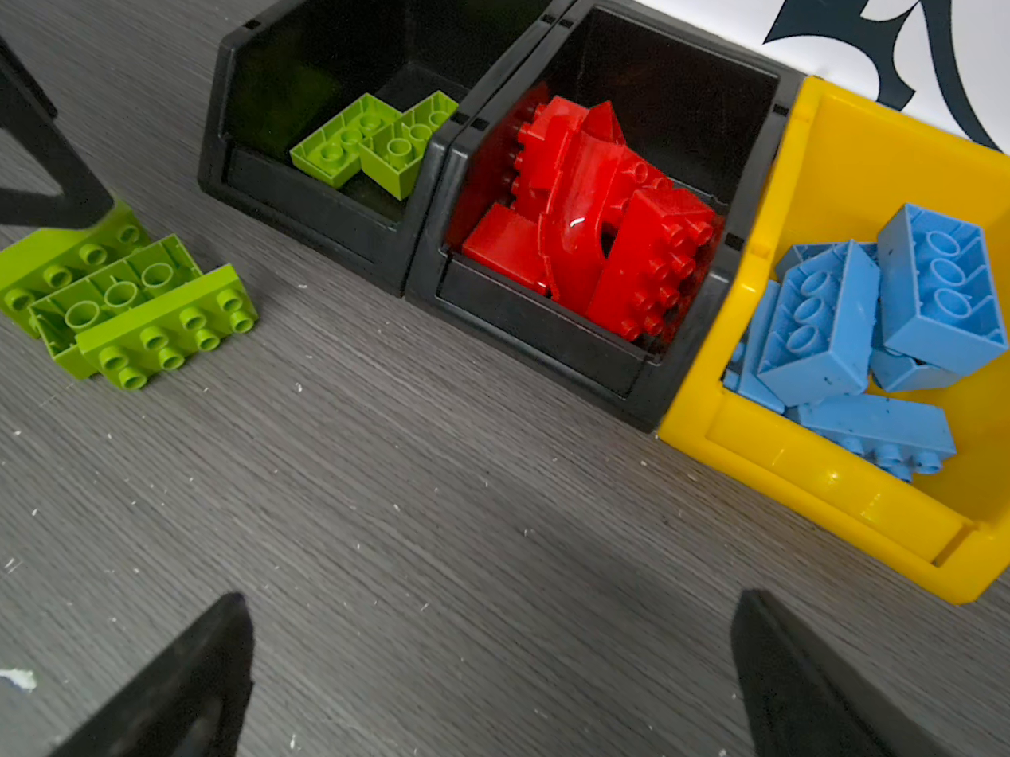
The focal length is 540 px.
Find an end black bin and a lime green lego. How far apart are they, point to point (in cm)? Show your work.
End black bin: pixel (417, 20), depth ≈ 34.6 cm
Lime green lego: pixel (146, 341), depth ≈ 22.2 cm
Gap in the image plane ≈ 20.8 cm
Depth gap = 34.6 - 22.2 = 12.4 cm
Straight-line distance = √(gap in the image plane² + depth gap²) = √(20.8² + 12.4²) = 24.2 cm
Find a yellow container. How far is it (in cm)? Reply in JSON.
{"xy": [949, 528], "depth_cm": 18.5}
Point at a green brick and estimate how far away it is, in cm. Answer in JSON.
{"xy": [51, 259], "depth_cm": 23.0}
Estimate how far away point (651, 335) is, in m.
0.25
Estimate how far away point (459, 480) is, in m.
0.23
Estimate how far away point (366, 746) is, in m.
0.18
